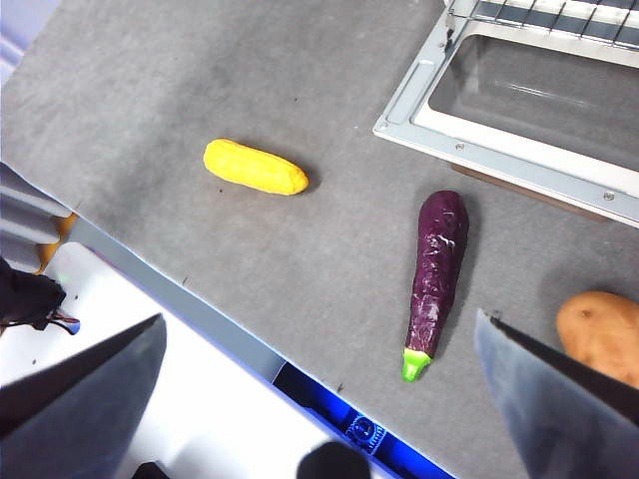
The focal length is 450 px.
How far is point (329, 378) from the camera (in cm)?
42.1
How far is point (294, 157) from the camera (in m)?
0.511
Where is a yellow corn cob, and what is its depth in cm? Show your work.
Location: (238, 164)
Opposite edges: (250, 186), (261, 151)
Apparent size = sqrt((261 - 250)^2 + (186 - 151)^2) = 37 px
Actual size ≈ 4.0 cm
Distance from the camera = focal length * actual size / apparent size = 450 * 4.0 / 37 = 48.6 cm
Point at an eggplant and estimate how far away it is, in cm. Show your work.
Location: (442, 232)
Opposite edges: (427, 364), (447, 191)
Apparent size = sqrt((447 - 427)^2 + (364 - 191)^2) = 174 px
Actual size ≈ 15.1 cm
Distance from the camera = focal length * actual size / apparent size = 450 * 15.1 / 174 = 39.1 cm
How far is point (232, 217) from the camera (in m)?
0.518
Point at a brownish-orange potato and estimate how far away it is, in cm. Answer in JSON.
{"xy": [597, 323], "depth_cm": 31.1}
